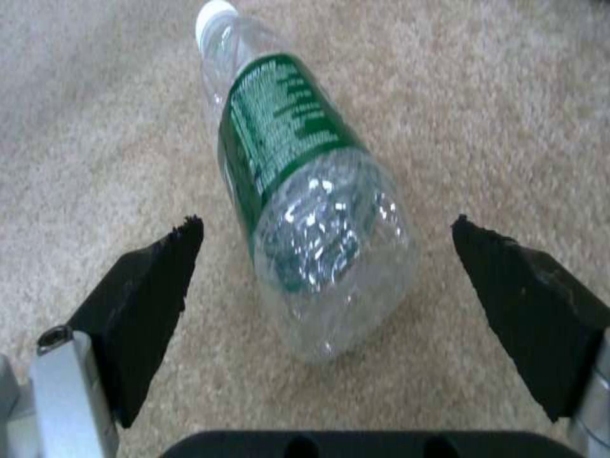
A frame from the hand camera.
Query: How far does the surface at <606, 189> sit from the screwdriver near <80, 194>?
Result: Can't see any screwdriver.
